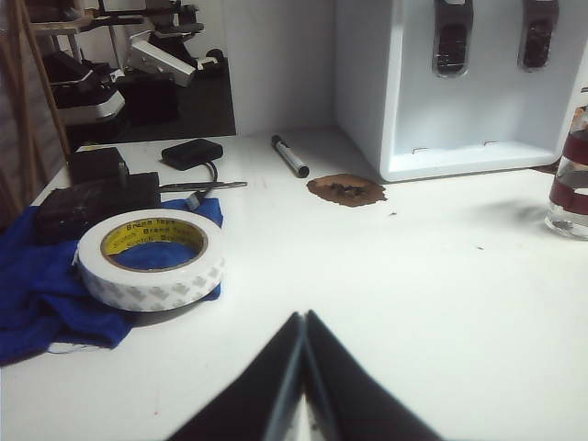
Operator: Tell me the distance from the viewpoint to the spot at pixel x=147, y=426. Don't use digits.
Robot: ten inches
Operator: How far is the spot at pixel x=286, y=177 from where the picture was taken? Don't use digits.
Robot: twenty-two inches
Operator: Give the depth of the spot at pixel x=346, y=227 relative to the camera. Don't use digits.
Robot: eighteen inches
